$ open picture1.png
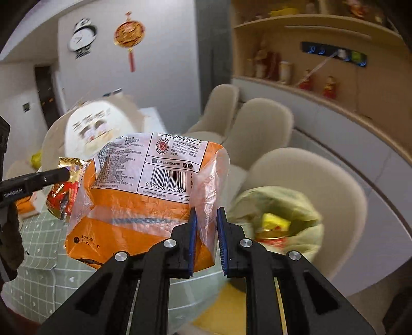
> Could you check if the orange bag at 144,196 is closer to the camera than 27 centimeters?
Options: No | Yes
Yes
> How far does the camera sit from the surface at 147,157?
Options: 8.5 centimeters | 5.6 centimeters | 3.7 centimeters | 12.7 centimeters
12.7 centimeters
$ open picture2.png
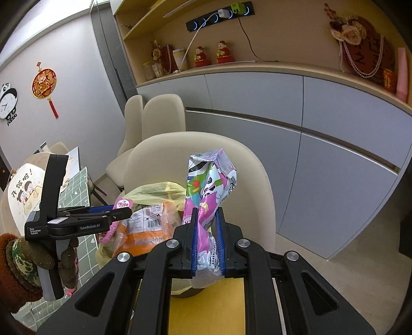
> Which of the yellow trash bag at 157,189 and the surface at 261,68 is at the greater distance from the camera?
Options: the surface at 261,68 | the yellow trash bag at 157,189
the surface at 261,68
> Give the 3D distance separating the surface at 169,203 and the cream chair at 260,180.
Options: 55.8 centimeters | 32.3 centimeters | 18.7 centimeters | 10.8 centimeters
18.7 centimeters
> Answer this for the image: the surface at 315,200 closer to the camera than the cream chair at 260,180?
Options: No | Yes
No
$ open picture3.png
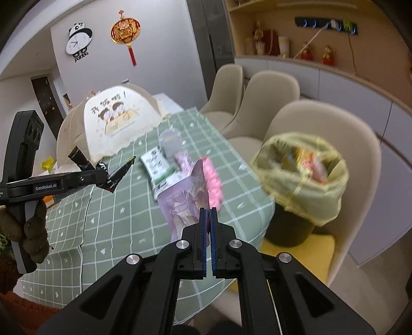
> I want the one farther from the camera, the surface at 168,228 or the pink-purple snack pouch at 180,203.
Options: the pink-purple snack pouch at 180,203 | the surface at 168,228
the surface at 168,228
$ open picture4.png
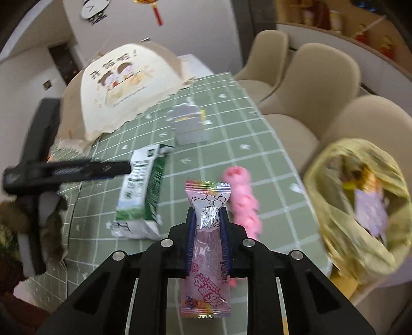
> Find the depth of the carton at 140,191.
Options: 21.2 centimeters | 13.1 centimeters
21.2 centimeters
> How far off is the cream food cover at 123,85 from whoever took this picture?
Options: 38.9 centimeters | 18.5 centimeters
38.9 centimeters
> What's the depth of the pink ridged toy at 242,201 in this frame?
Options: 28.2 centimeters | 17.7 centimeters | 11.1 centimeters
17.7 centimeters
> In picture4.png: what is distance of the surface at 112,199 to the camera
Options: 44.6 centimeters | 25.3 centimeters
25.3 centimeters
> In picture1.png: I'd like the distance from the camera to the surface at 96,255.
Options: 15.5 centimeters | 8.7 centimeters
8.7 centimeters
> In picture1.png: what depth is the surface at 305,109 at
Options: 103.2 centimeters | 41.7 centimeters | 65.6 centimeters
65.6 centimeters
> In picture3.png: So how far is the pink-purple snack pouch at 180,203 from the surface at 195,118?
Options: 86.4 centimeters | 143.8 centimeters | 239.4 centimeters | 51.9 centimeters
51.9 centimeters
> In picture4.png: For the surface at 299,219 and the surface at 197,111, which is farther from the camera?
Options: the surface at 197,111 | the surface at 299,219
the surface at 197,111
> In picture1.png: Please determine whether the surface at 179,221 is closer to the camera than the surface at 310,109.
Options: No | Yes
Yes
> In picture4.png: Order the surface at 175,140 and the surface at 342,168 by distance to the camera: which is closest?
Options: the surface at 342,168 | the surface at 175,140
the surface at 342,168
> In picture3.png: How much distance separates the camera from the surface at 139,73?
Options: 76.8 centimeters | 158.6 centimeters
158.6 centimeters
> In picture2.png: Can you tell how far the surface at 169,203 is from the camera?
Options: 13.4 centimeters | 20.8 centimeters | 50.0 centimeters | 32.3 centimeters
32.3 centimeters
